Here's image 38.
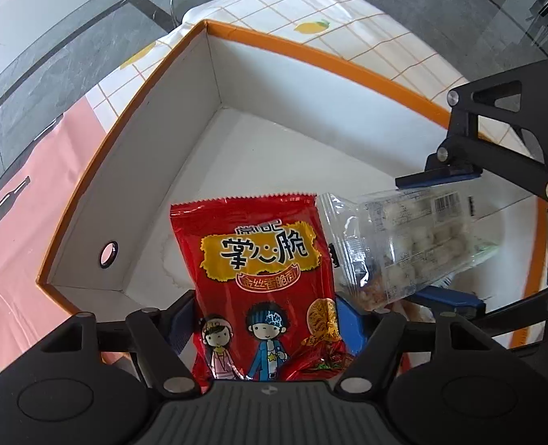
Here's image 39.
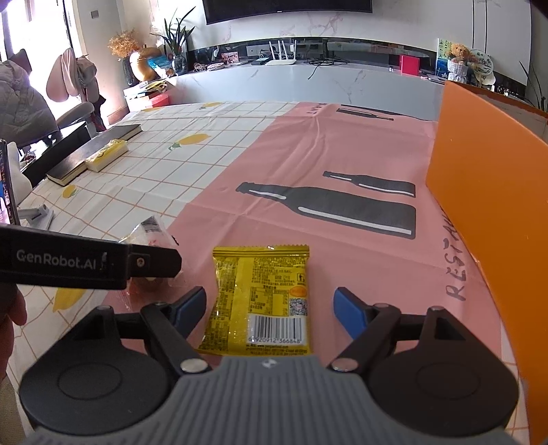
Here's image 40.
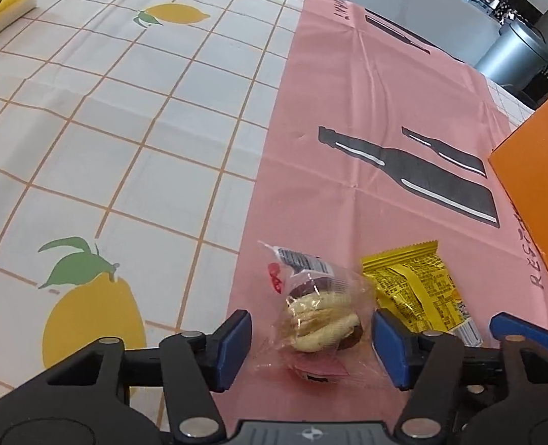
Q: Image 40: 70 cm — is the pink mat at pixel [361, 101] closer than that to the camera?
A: Yes.
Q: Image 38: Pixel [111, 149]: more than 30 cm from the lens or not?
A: No.
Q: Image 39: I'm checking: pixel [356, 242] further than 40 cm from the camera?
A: No.
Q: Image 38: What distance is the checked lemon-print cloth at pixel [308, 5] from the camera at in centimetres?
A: 33.7 cm.
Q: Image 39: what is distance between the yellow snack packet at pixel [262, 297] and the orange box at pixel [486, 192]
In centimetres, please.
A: 17.8 cm.
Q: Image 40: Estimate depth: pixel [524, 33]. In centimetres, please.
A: 122.0 cm.
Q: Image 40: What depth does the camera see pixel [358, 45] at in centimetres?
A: 36.0 cm.
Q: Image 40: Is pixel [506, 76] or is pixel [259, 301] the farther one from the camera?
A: Pixel [506, 76].
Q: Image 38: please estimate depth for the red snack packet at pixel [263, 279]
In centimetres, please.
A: 13.7 cm.
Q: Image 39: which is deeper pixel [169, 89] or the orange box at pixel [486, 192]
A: Pixel [169, 89].
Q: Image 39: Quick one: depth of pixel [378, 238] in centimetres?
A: 19.1 cm.
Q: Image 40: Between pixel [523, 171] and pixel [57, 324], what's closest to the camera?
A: Pixel [57, 324].
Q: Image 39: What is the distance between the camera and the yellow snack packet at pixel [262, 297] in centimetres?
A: 13.7 cm.
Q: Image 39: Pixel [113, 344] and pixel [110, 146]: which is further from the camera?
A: Pixel [110, 146].
